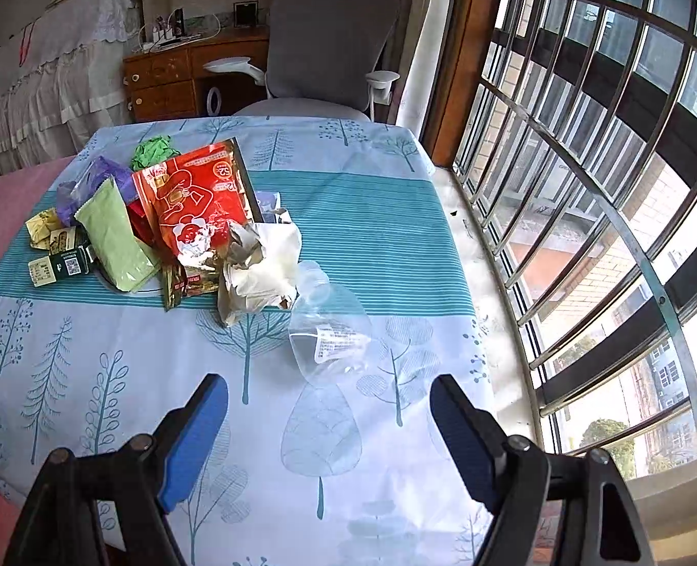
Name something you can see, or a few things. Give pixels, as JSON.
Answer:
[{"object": "clear plastic wrapper", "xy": [331, 333]}]

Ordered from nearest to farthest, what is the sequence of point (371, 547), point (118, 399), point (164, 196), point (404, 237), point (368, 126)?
point (371, 547), point (118, 399), point (164, 196), point (404, 237), point (368, 126)

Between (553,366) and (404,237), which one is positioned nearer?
(404,237)

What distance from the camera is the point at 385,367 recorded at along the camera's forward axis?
0.25 meters

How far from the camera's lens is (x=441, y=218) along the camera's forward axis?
0.38m

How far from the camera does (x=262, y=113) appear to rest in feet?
3.08

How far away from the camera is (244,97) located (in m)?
1.20

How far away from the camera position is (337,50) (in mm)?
858

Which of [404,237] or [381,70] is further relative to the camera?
[381,70]

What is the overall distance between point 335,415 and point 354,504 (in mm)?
69

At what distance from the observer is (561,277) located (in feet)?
1.79

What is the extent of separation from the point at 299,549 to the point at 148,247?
29.8cm

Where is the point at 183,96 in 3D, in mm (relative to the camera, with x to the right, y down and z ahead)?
(-706, -827, 1057)

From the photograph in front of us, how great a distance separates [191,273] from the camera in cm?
25.2

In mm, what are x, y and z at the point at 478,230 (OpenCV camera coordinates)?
(410, -164, 917)

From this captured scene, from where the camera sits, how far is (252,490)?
175 millimetres

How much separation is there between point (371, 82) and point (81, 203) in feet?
2.39

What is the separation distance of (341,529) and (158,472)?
0.554 ft
